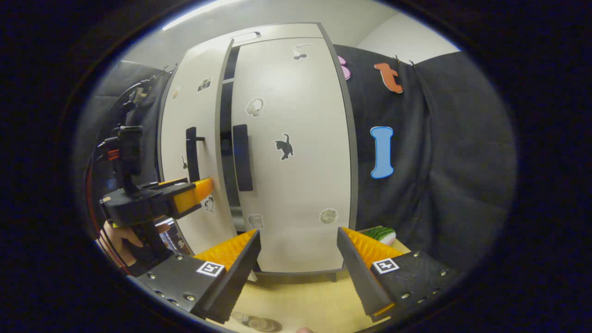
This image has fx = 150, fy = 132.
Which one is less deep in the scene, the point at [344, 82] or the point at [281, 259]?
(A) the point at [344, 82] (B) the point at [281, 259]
A
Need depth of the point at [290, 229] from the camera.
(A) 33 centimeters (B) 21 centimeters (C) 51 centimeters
A
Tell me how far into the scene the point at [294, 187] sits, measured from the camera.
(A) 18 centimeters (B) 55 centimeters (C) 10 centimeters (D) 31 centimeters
D
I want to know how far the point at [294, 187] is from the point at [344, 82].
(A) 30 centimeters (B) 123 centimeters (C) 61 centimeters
A
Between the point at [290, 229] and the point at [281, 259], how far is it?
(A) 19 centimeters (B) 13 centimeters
B
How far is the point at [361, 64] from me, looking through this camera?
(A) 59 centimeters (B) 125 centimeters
A
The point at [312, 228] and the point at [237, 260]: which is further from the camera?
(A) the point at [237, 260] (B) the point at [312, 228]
B
